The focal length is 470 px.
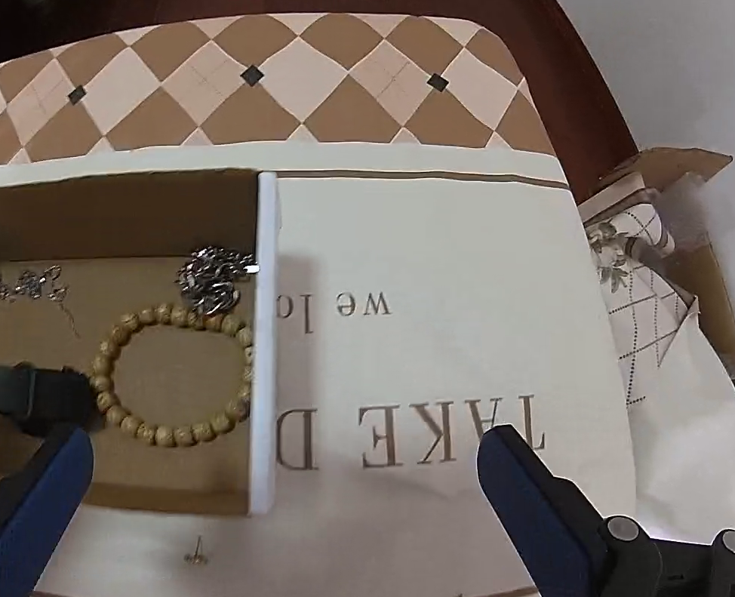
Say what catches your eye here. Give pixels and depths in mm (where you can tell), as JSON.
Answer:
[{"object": "black band", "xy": [9, 390]}, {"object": "small stud earring", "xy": [198, 554], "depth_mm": 175}, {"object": "wooden bead bracelet", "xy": [167, 371]}, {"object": "silver chain", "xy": [216, 277]}, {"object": "white printed cloth", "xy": [439, 371], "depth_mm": 220}]

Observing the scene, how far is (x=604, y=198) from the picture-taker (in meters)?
0.56

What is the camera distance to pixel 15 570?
2.15 inches

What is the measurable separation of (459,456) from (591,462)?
0.262 feet

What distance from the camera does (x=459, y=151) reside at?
265mm

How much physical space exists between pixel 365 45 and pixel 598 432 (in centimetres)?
27.9

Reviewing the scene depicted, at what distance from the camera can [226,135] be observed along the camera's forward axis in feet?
0.81

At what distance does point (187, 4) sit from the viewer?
2.894ft

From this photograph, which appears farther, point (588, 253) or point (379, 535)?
point (588, 253)

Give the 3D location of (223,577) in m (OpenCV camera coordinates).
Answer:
(-0.059, 0.126, 0.174)

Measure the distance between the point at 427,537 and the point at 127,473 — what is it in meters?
0.14

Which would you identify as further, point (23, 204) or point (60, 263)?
point (60, 263)

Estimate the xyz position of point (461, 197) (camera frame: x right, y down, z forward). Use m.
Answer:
(0.054, -0.056, 0.255)

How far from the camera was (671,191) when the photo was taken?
576 mm

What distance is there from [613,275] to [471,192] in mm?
387

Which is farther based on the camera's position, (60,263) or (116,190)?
(60,263)

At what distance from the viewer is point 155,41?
0.868ft

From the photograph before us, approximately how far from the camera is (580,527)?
7.2 cm
